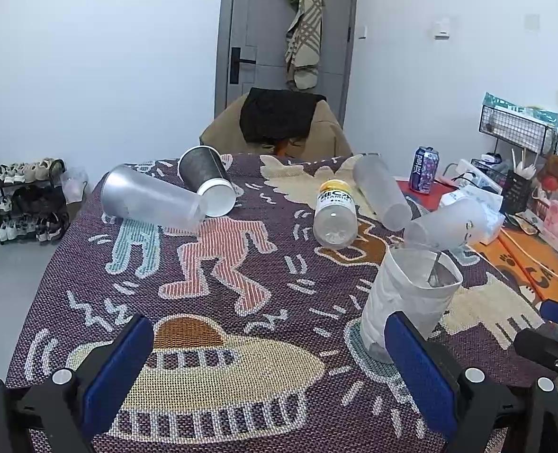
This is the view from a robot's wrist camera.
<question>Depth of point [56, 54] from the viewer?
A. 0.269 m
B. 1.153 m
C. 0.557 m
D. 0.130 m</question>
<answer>B.</answer>
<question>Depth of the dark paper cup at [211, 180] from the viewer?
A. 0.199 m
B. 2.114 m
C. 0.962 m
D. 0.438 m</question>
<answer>D.</answer>
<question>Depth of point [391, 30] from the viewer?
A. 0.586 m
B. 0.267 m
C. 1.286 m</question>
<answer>C.</answer>
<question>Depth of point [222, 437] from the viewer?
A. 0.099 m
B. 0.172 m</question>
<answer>B.</answer>
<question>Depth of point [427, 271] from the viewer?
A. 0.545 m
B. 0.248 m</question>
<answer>B.</answer>
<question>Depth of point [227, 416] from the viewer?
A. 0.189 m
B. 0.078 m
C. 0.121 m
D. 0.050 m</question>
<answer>A.</answer>
